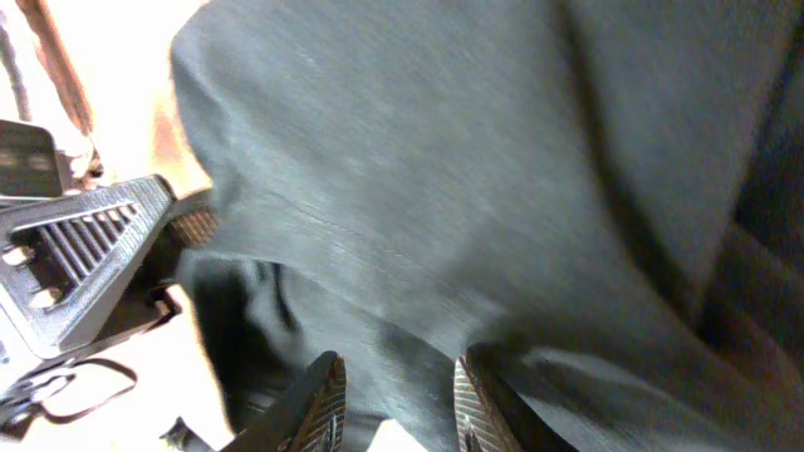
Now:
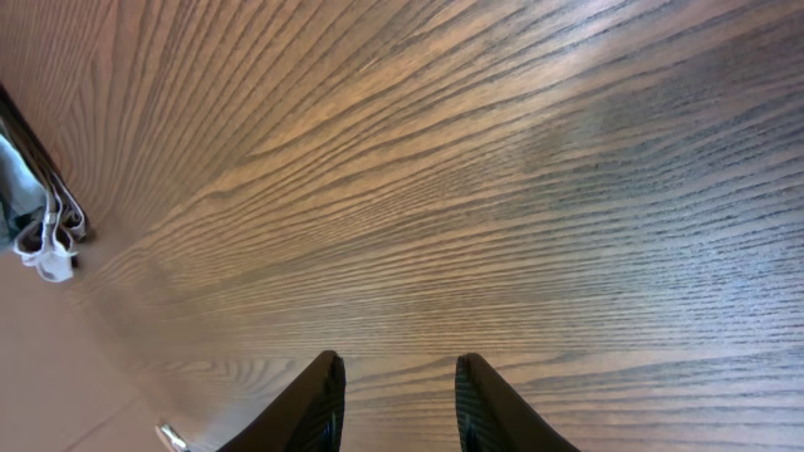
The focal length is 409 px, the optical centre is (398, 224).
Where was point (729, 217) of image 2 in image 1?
out of view
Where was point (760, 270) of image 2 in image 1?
out of view
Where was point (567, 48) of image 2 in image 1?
out of view
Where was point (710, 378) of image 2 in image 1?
out of view
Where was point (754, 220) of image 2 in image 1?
out of view
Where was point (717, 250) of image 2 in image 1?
out of view
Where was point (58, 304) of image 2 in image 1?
hidden
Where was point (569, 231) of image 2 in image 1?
out of view
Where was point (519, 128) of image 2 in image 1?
out of view
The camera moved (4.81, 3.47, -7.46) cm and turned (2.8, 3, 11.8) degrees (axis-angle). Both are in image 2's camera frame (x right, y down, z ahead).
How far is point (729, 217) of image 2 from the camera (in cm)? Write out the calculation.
Same point in image 1: out of view, so can't triangulate
Depth ≈ 13.7 cm
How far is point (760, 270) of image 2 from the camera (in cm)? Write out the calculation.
Same point in image 1: out of view, so can't triangulate
Depth ≈ 14.0 cm
